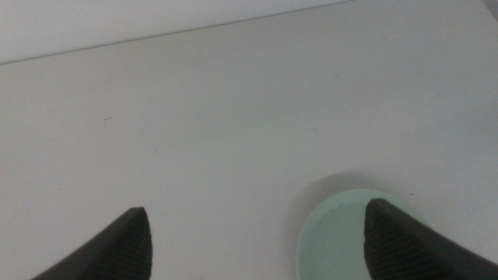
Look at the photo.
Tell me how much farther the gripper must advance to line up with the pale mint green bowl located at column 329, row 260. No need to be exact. 237 mm.
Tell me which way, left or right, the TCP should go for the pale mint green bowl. Right.
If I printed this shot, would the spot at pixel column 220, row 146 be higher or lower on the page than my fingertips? Higher.
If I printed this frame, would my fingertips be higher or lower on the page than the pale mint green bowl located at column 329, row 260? Higher.
